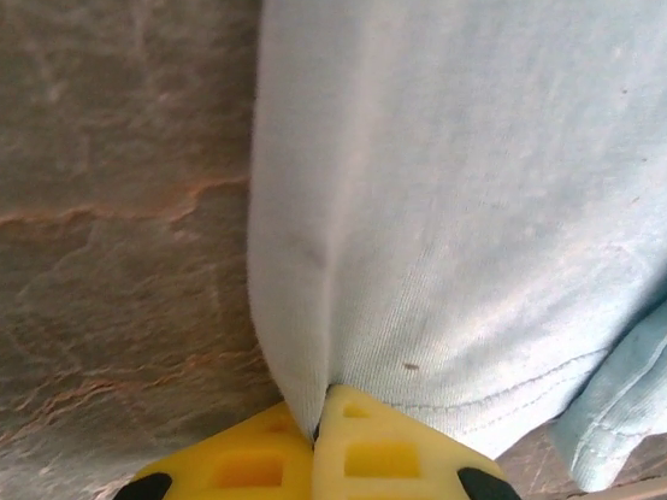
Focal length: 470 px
pixel (x=248, y=365) vs pixel (x=249, y=110) nearer	pixel (x=249, y=110)
estimated depth of pixel (x=637, y=496) (centimetres)	22.1
viewer distance to pixel (x=405, y=227) (centimetres)	7.5
pixel (x=477, y=74) distance to camera (centimetres)	6.5
pixel (x=539, y=5) distance from viewpoint (centimetres)	6.2
estimated depth of pixel (x=609, y=35) (centimetres)	6.9
